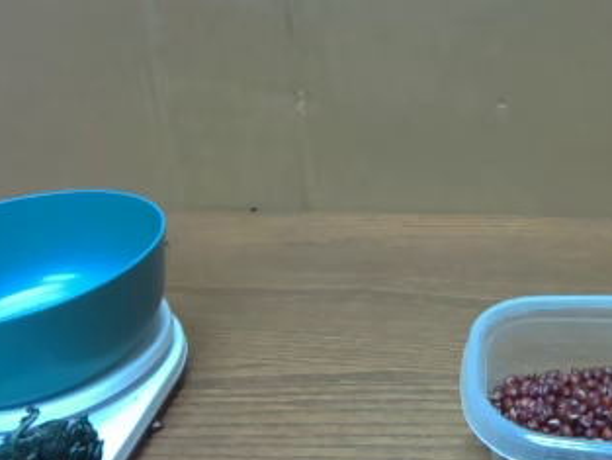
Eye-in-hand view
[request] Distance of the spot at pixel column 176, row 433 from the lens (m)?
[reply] 0.38 m
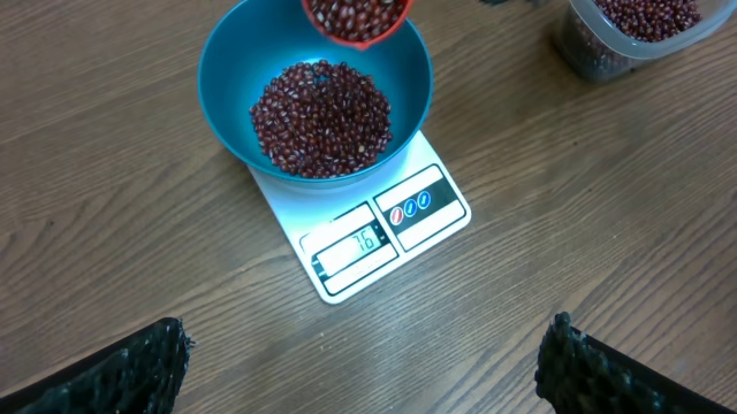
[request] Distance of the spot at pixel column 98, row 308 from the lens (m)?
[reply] 0.31 m
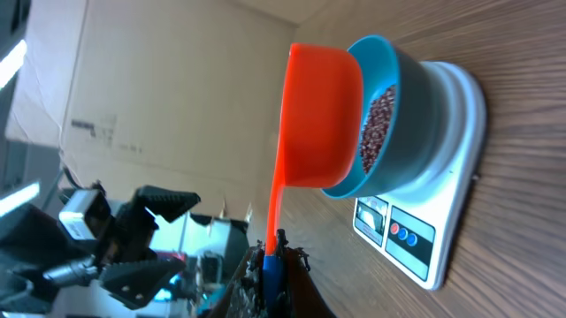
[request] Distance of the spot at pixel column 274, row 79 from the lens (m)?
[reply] 1.00 m
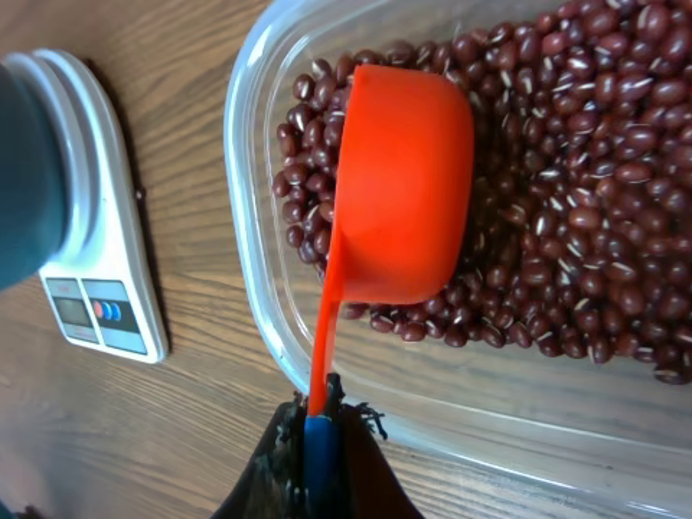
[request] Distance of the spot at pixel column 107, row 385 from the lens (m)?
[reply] 0.40 m
